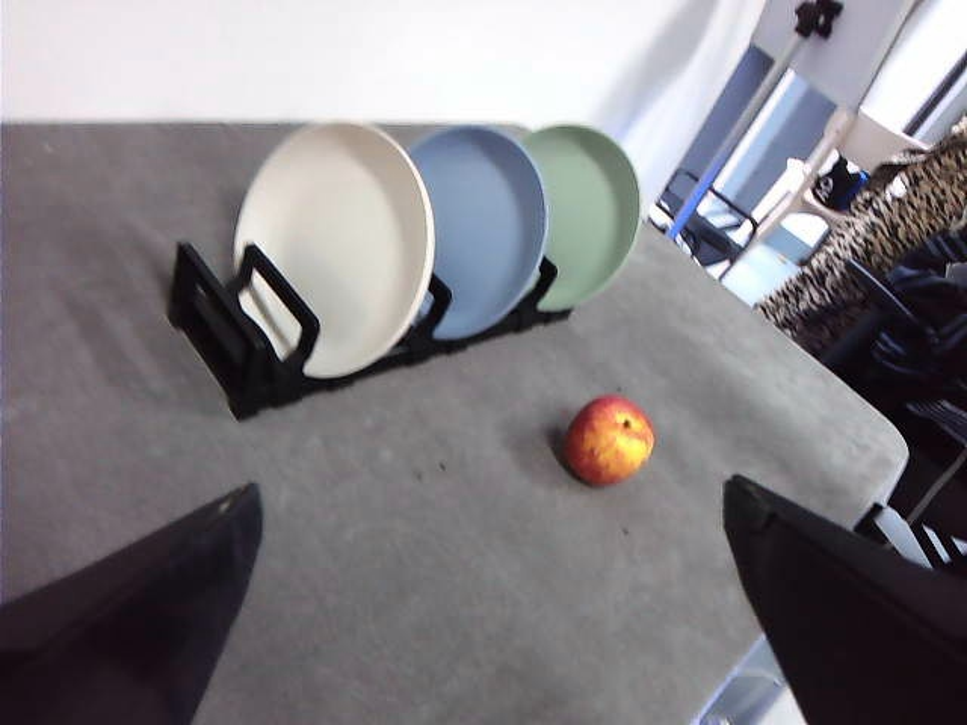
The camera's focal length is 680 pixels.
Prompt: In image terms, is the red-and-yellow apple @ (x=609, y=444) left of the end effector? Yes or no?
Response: no

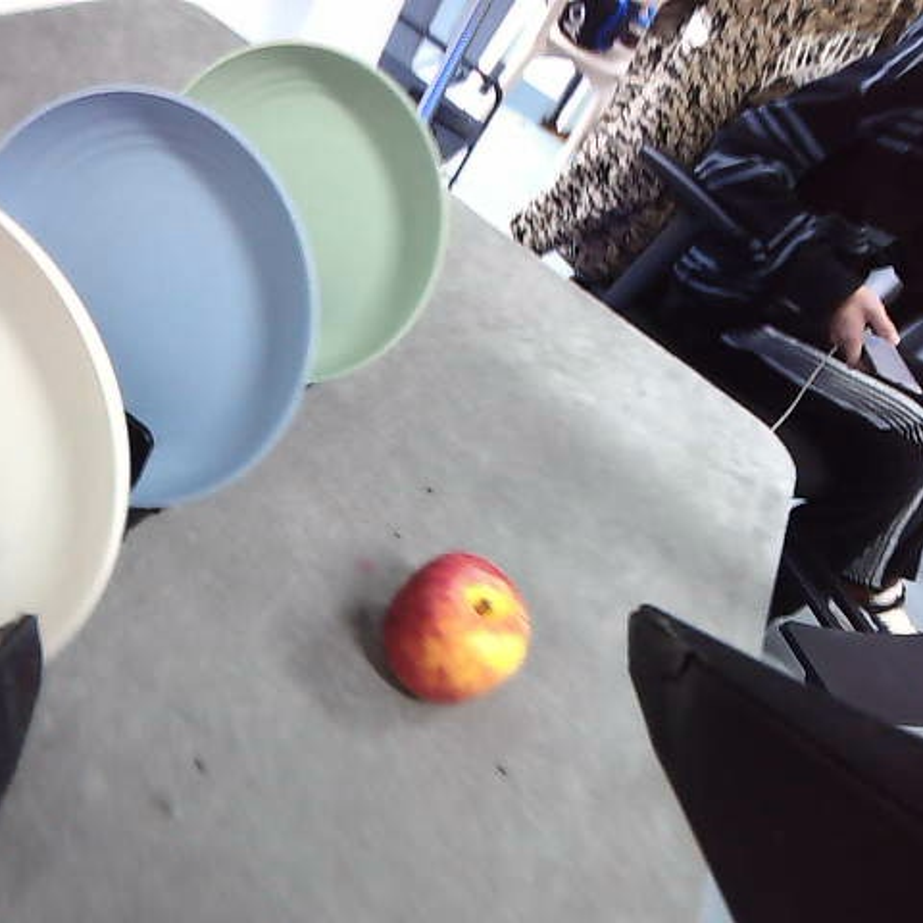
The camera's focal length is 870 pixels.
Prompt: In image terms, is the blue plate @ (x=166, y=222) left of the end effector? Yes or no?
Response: yes

